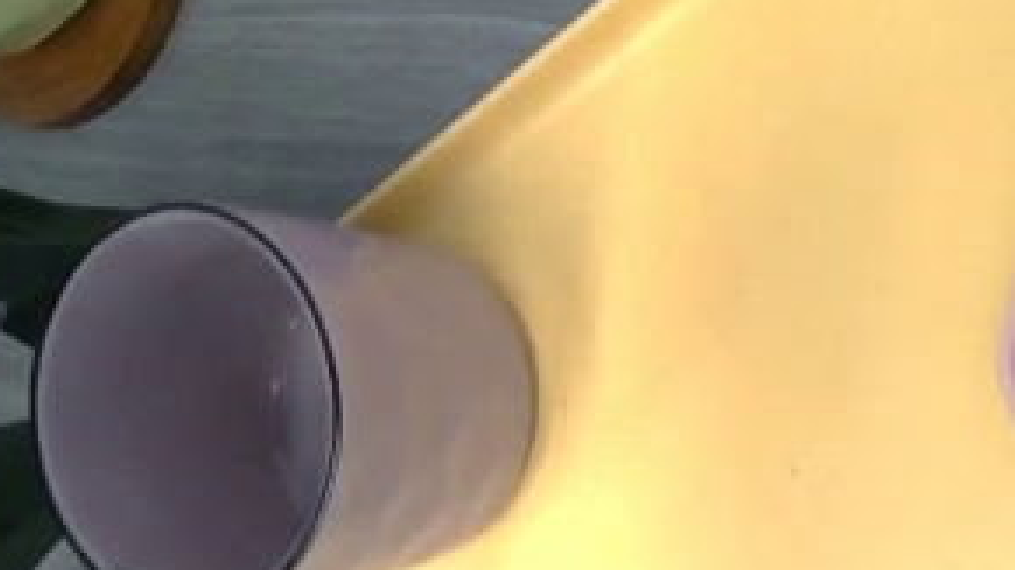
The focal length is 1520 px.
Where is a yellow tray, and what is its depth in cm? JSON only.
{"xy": [740, 187], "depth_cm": 33.9}
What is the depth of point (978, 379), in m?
0.311
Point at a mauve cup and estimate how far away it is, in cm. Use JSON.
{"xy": [288, 396], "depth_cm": 39.4}
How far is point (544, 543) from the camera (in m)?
0.371
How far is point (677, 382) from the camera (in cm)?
34.9
